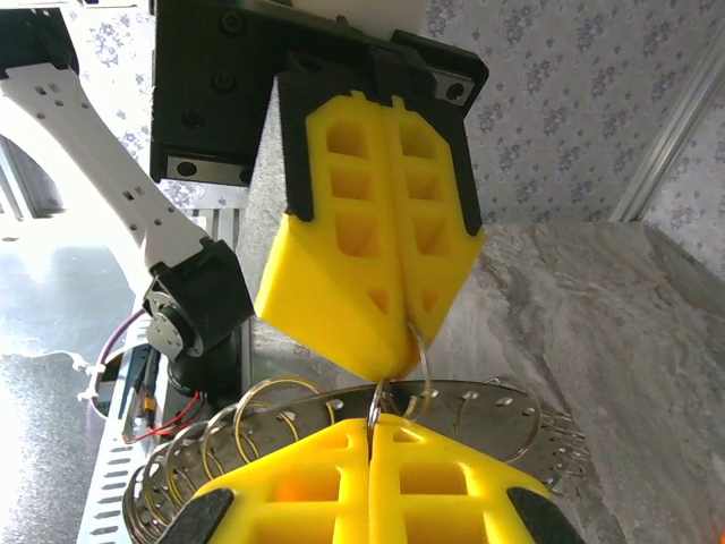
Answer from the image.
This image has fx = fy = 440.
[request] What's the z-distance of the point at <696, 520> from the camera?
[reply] 15.5 in
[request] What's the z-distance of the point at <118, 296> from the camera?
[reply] 20.4 in
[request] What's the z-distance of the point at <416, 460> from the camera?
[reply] 2.9 in
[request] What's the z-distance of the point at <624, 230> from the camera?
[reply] 30.9 in
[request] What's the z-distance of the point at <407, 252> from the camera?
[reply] 3.8 in
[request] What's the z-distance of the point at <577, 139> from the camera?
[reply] 29.3 in
